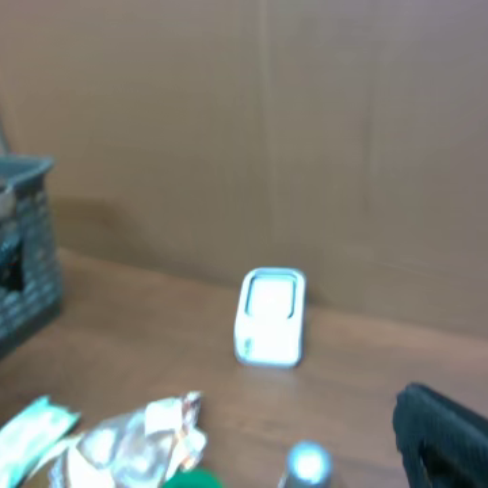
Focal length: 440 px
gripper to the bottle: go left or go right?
right
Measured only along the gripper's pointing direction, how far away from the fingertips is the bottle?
about 142 mm
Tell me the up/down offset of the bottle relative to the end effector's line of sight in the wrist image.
down: 201 mm
